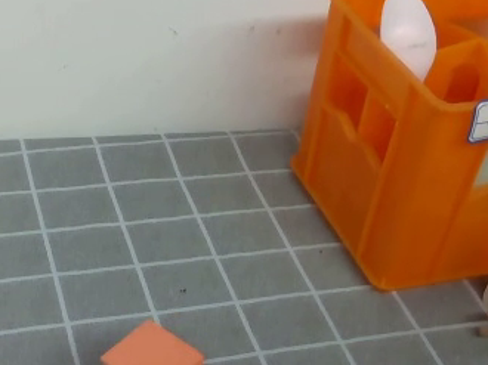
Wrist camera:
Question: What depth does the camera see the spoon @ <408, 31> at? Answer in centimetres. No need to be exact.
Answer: I'd estimate 52 centimetres.

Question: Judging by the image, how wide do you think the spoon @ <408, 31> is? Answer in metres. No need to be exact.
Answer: I'd say 0.04 metres.

